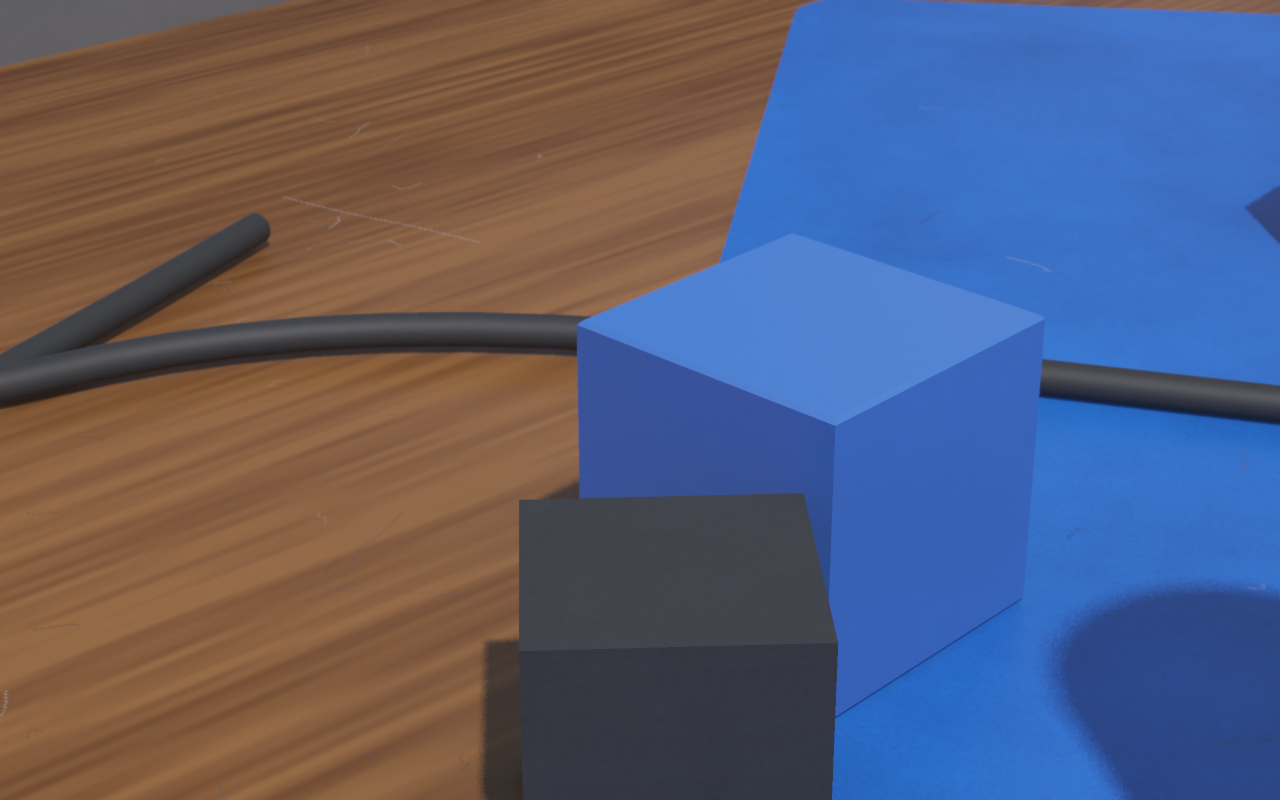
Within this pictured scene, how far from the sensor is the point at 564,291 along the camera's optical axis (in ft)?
1.565

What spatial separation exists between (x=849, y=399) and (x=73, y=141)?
0.300m

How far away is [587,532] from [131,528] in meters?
0.113

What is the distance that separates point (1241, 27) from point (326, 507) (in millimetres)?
348

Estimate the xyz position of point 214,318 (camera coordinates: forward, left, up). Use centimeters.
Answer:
(46.5, 8.5, 1.6)

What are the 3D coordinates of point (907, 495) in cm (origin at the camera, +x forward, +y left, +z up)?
(32.9, -3.8, -1.3)

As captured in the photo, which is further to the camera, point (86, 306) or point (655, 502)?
point (86, 306)

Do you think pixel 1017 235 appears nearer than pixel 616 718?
No

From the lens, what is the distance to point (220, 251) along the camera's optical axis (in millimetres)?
481

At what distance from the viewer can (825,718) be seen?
0.284m

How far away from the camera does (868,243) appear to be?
1.630ft

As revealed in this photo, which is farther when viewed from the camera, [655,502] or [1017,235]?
[1017,235]

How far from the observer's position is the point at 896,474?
12.81 inches

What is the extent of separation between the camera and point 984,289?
474 millimetres

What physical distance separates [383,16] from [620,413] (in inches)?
13.35

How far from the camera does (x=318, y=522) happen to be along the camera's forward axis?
0.389m

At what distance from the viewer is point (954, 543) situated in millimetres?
342

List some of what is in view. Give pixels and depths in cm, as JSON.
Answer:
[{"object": "block", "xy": [834, 425], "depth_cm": 31.1}]
